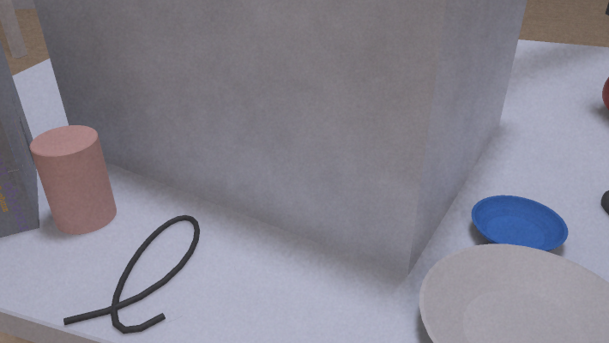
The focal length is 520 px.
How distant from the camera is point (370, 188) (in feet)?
1.279

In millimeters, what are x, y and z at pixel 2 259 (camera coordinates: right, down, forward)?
(-256, 74, 432)

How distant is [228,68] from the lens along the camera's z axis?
16.05 inches

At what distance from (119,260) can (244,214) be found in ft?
0.383

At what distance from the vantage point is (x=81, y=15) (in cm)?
47.0

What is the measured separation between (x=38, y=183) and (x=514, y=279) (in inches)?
18.15

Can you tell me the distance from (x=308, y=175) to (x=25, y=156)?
0.282 metres

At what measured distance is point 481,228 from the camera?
45.1 cm

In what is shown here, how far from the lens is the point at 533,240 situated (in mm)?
444

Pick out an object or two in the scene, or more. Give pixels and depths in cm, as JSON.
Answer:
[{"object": "cylinder", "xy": [75, 178], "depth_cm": 43.0}, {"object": "bowl", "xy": [519, 222], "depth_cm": 46.6}]

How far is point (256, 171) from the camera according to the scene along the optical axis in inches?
17.58

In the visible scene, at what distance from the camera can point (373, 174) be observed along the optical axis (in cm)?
38.3

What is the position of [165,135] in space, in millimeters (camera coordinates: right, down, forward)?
(-131, -35, 488)

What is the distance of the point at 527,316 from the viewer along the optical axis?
1.223 ft
